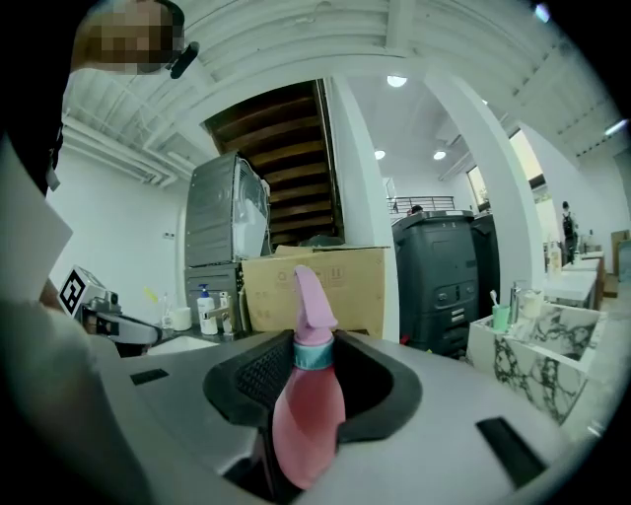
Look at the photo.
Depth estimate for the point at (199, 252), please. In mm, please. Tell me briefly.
The depth of the point at (199, 252) is 876 mm.
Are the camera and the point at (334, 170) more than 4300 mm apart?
no
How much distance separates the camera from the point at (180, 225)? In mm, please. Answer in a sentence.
From the look of it, the point at (180, 225) is 1967 mm from the camera.
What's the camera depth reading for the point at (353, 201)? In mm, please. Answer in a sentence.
Seen from the camera, the point at (353, 201) lies at a depth of 1130 mm.
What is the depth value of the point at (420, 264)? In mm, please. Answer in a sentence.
The camera sees the point at (420, 264) at a depth of 753 mm.
